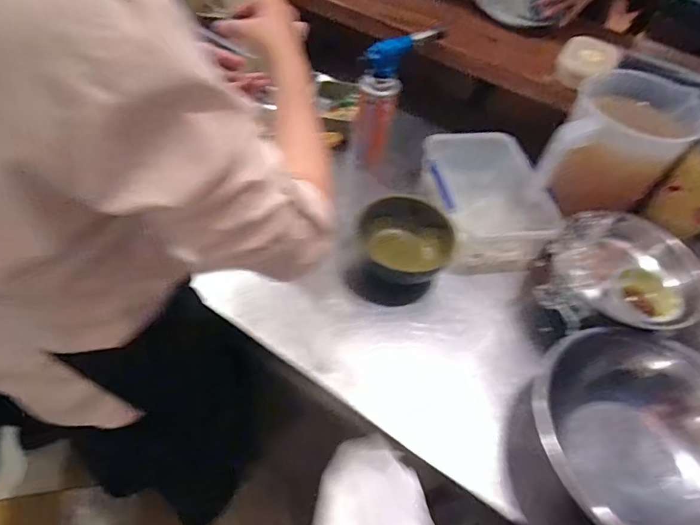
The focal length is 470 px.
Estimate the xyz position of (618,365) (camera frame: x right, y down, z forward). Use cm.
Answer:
(33.8, 13.0, 62.2)

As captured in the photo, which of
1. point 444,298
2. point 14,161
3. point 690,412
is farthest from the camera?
point 444,298

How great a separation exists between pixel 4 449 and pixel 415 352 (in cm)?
113.1

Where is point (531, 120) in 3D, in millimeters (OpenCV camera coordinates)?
(338, -266, 911)

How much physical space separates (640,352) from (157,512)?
1.11 m

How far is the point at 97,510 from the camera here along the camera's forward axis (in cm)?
111.3

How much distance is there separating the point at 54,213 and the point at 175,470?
104.2cm

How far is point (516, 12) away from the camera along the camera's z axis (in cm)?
93.1

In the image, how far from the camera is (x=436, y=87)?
42.14 inches

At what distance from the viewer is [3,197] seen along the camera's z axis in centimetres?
29.6

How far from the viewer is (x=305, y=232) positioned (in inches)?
16.73

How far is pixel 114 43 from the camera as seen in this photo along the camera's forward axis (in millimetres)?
260

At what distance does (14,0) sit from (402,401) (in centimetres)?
62.2

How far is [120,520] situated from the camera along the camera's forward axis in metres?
1.11

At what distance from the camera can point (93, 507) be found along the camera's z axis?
3.658 feet

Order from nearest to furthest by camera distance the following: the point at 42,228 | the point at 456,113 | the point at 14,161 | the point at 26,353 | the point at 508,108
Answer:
the point at 14,161 < the point at 42,228 < the point at 26,353 < the point at 508,108 < the point at 456,113

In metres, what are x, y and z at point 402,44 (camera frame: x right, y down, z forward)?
(0.081, -0.343, 0.750)

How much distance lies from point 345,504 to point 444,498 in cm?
33.5

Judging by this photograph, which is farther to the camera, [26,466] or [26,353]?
[26,466]

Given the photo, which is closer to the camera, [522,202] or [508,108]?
[522,202]

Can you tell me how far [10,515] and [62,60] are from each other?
130.3 centimetres

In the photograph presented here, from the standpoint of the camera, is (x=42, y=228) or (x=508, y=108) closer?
(x=42, y=228)

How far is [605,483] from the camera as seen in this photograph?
2.010ft
